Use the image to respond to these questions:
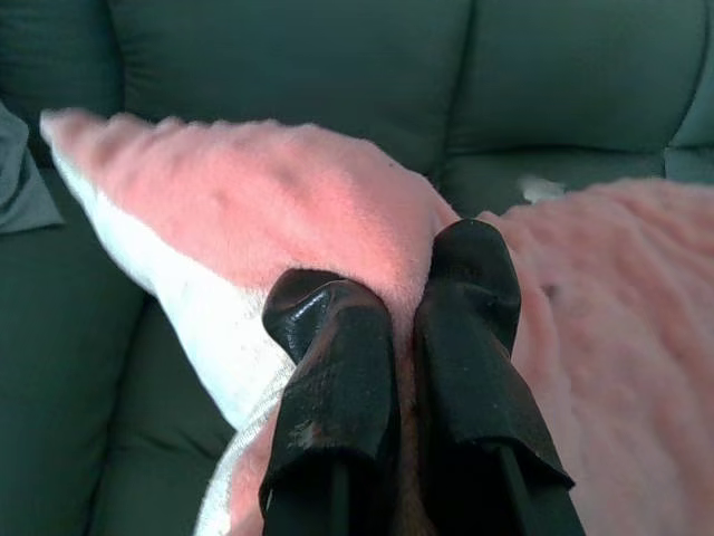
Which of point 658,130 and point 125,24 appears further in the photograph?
point 658,130

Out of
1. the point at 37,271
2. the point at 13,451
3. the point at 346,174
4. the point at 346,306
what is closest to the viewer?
the point at 346,306

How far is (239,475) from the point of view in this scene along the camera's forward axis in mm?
84

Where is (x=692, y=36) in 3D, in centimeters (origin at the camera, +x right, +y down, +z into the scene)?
(59.5, -41.7, 82.2)

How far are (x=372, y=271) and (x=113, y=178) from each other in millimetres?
107

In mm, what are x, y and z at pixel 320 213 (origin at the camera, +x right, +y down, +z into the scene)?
(-10, -12, 103)

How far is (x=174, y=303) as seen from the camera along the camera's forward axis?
0.464 feet

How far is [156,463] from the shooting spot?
43.3cm

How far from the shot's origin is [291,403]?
0.204ft

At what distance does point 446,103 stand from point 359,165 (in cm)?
70.6

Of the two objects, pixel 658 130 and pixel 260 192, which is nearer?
pixel 260 192

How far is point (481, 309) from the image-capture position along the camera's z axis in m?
0.086

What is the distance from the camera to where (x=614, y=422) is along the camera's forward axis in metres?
0.115

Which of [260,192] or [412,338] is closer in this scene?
[412,338]

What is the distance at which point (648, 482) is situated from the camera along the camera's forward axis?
0.351 feet

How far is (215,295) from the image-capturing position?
124mm

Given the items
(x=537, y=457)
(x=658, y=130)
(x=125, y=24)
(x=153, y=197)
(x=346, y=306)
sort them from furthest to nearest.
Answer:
(x=658, y=130)
(x=125, y=24)
(x=153, y=197)
(x=346, y=306)
(x=537, y=457)

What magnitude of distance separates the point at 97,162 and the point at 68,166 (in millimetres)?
24

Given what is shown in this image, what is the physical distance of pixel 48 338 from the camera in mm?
419

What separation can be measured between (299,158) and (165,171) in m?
0.051

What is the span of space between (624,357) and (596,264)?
1.59 inches

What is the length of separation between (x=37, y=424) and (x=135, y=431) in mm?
95

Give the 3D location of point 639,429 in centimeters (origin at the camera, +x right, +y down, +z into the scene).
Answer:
(7.0, 4.1, 11.5)
